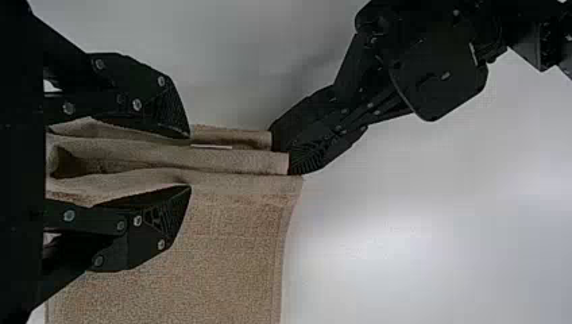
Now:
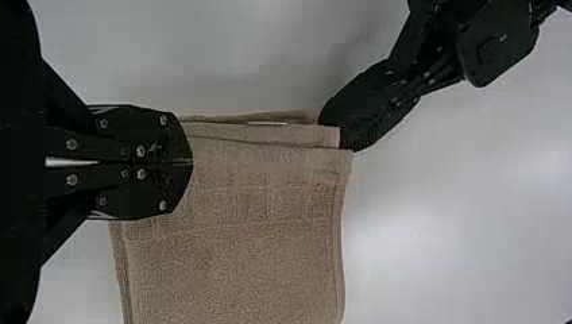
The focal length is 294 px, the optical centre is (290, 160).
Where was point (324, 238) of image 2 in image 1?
[265, 257]
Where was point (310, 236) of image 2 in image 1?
[250, 255]
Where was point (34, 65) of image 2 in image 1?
on the gripper
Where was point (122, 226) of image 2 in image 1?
hidden
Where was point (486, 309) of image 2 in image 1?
out of view
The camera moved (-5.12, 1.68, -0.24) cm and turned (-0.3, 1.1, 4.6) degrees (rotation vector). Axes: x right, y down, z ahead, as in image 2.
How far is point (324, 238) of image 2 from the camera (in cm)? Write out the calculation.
In image 1: (265, 257)
Lens distortion: small
Corrected for the turn = (265, 257) rotated by (0.3, -1.1, -4.6) degrees = (267, 257)
Shift in x = 267 - 324 = -57 px
Pixels from centre = 267 - 290 = -23 px
Depth = (focal length × move right - pixels from centre × move ahead) / shift = (294 × (-5.12) - (-23) × (-0.24)) / (-57) = (-1505.28 - 5.52) / (-57) = -1510.8 / (-57) = 26.5 cm
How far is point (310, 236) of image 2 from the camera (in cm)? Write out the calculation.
In image 1: (250, 255)
Lens distortion: small
Corrected for the turn = (250, 255) rotated by (0.3, -1.1, -4.6) degrees = (252, 257)
Shift in x = 252 - 310 = -58 px
Pixels from centre = 252 - 290 = -38 px
Depth = (focal length × move right - pixels from centre × move ahead) / shift = (294 × (-5.12) - (-38) × (-0.24)) / (-58) = (-1505.28 - 9.12) / (-58) = -1514.4 / (-58) = 26.1 cm
